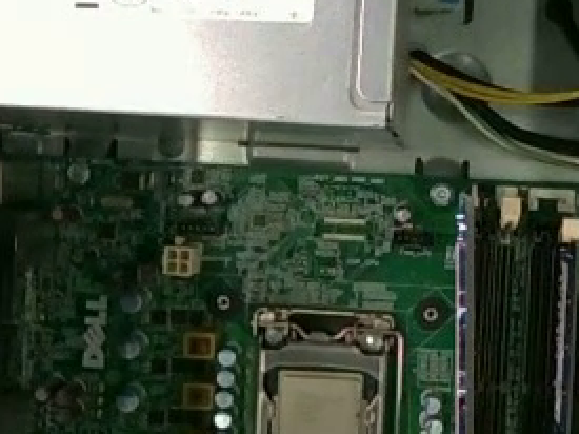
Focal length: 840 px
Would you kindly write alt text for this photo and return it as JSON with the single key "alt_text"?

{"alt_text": "Inside of a desktop computer, with a motherboard, a processor in its socket, memory slots, cables and a metal box above."}

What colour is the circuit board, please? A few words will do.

Mostly green

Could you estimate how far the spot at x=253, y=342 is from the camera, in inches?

Its depth is about 12.1 in.

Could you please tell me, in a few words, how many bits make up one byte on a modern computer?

Eight bits

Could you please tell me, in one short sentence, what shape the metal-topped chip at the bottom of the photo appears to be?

It looks rectangular, though its lower part is cut off by the edge of the photo.

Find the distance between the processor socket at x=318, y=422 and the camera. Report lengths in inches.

It's 11.9 in away.

